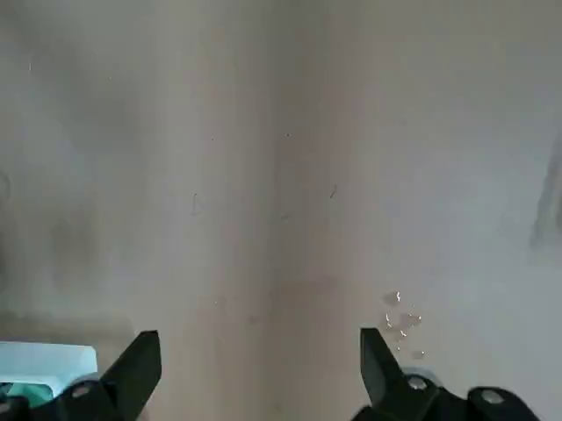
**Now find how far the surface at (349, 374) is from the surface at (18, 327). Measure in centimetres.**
~55.3 cm

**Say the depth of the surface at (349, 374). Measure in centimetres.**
~53.1 cm

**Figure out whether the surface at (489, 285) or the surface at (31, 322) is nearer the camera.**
the surface at (489, 285)

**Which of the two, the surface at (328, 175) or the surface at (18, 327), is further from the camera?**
the surface at (18, 327)

